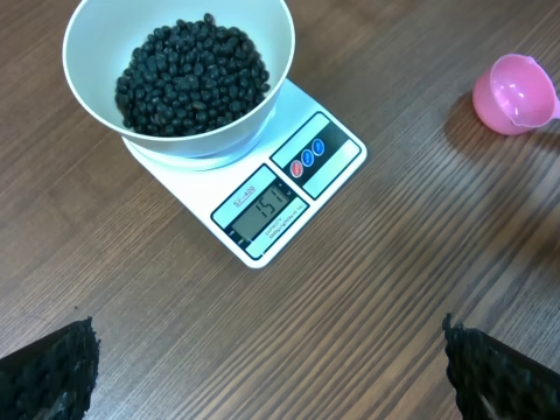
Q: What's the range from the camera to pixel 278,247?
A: 31.6 centimeters
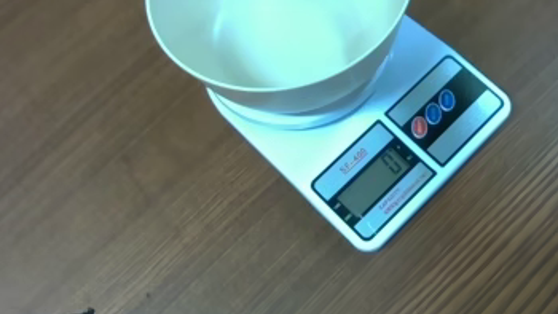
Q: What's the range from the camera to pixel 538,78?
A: 36.5 centimeters
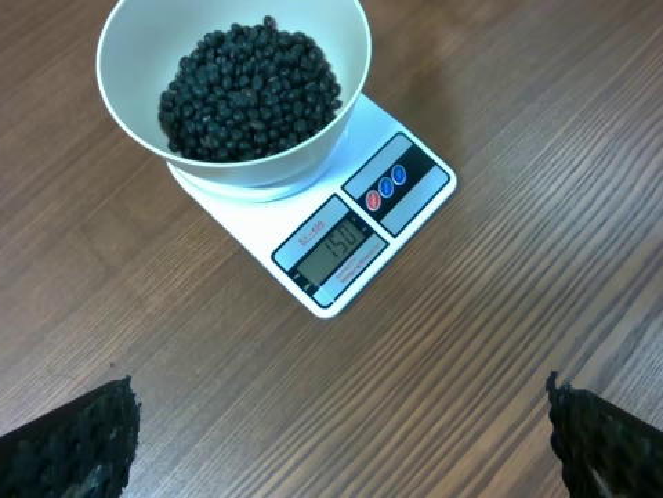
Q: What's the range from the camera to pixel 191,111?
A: 31.7 centimeters
